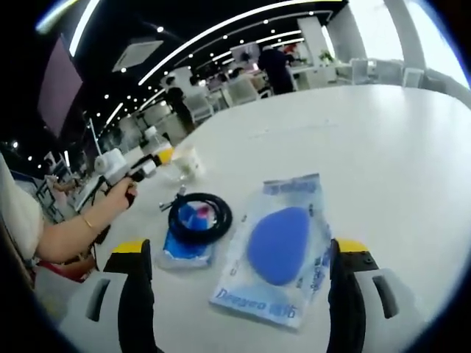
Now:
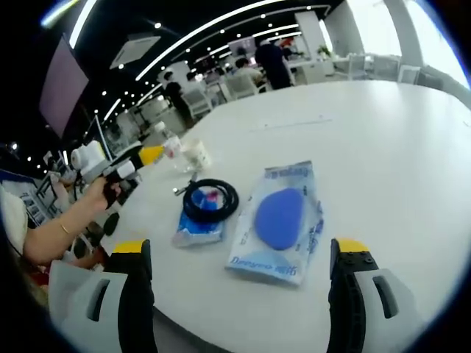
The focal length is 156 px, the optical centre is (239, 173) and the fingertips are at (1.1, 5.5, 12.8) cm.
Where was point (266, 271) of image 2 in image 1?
[258, 313]
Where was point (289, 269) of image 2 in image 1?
[287, 309]
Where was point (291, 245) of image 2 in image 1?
[292, 280]
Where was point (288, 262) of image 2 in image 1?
[287, 299]
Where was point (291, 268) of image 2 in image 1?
[290, 307]
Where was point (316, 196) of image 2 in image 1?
[324, 218]
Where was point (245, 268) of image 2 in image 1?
[233, 306]
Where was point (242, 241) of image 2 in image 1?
[232, 271]
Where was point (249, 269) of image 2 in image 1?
[237, 309]
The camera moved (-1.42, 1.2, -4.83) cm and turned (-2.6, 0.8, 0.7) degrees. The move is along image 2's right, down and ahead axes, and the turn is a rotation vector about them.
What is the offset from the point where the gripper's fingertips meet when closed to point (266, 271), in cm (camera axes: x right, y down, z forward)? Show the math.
In image 1: (258, 313)
Lens distortion: too large to triangulate
Depth: about 16.2 cm
Right of the camera: about 3.3 cm
Down from the camera: about 12.1 cm
Offset = (right, down, depth) - fingertips = (3.3, 12.1, 16.2) - (1.1, 5.5, 12.8) = (2.2, 6.6, 3.4) cm
Between the fingers? no
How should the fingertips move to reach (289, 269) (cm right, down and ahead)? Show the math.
In image 1: (287, 309)
Lens distortion: too large to triangulate
Depth: about 15.9 cm
Right of the camera: about 6.2 cm
Down from the camera: about 11.9 cm
Offset = (right, down, depth) - fingertips = (6.2, 11.9, 15.9) - (1.1, 5.5, 12.8) = (5.1, 6.4, 3.1) cm
Between the fingers? no
